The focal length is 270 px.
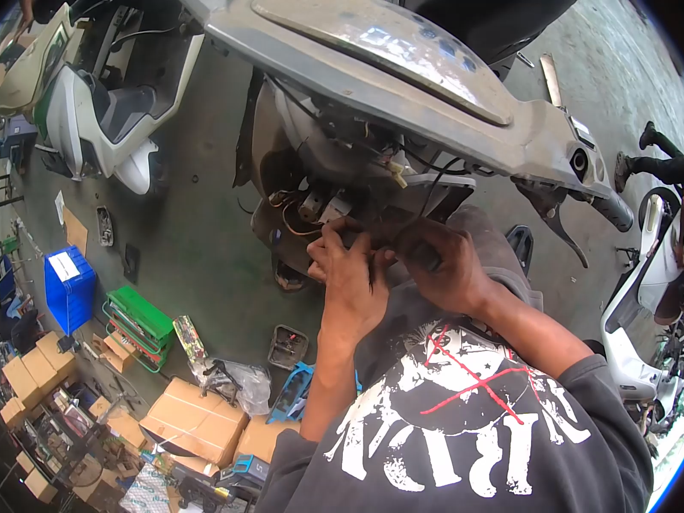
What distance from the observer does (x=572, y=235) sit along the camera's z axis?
46.67 inches

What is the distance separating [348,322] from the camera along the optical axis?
0.287 m

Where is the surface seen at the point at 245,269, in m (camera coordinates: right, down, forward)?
(-0.499, 0.064, 1.317)

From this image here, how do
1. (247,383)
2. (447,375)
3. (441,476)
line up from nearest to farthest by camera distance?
(441,476), (447,375), (247,383)

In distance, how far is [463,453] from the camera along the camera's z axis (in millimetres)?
153

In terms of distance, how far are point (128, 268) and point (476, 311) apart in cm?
194.7

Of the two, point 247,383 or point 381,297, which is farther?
point 247,383

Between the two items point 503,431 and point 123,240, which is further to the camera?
point 123,240

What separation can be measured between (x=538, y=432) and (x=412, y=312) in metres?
0.292

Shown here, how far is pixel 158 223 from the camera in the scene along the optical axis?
128.3 centimetres

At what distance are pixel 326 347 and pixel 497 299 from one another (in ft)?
0.679

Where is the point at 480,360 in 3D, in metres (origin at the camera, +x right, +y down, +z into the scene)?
(0.144, 0.104, 0.230)

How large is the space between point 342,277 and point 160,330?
150.6cm

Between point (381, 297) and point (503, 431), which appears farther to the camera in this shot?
point (381, 297)

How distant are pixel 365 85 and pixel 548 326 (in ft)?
1.028

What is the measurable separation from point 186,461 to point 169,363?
0.727m

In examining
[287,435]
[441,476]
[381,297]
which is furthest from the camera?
[287,435]

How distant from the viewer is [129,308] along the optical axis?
124.7cm

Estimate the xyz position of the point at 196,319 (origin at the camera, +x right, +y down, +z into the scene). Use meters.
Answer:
(-0.863, 0.370, 1.375)

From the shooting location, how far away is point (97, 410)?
1.517 m

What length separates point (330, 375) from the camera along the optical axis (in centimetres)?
30.0

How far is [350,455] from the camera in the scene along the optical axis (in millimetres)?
199

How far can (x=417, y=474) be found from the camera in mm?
149
